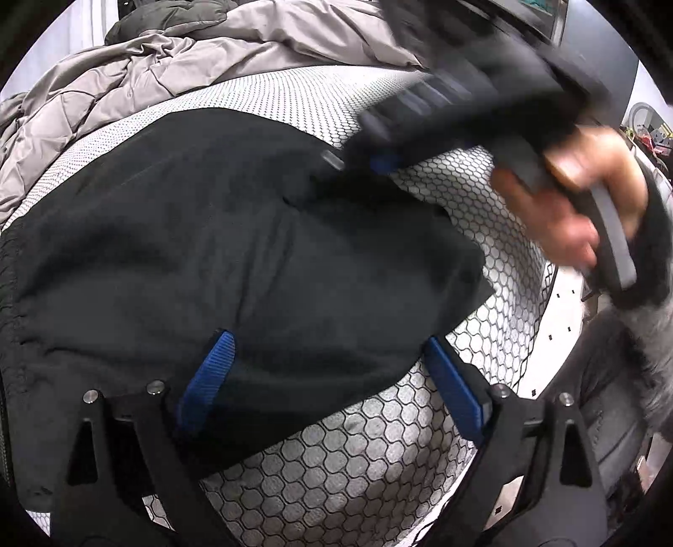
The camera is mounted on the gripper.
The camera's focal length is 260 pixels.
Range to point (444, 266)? 13.4 cm.
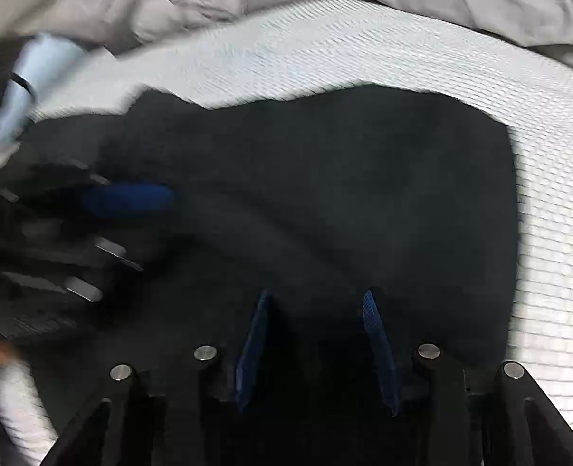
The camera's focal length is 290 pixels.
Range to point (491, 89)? 20.4 cm.
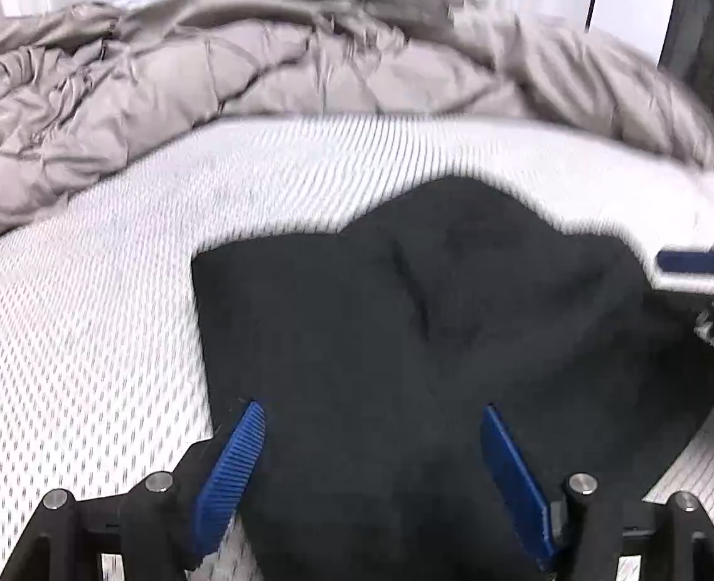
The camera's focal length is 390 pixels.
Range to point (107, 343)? 24.1 cm.
